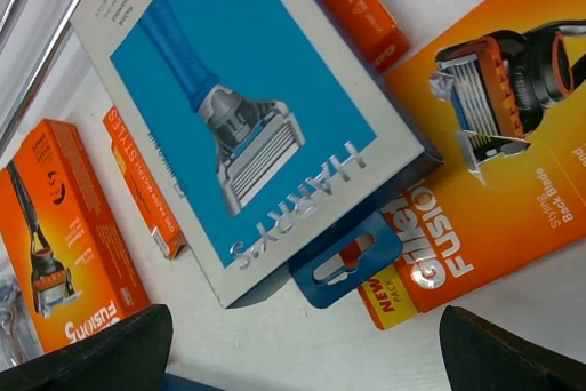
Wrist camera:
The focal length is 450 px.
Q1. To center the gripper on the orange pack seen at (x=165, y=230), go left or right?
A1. Left, as far as I can tell.

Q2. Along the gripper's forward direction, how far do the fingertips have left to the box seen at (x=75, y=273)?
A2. Something like 11.0 cm.

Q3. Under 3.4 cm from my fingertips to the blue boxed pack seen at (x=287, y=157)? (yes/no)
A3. No.

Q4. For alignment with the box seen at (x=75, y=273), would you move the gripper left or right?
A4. Hmm, left.

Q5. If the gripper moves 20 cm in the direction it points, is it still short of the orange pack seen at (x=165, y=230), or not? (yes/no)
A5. No.

